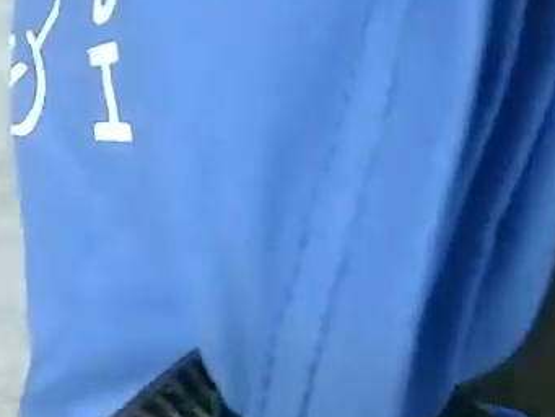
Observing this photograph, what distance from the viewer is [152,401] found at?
107 millimetres

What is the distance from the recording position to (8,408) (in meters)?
0.24

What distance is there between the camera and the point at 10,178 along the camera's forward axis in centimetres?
23.0

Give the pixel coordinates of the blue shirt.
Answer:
[326, 155]

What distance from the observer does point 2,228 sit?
23.3 centimetres
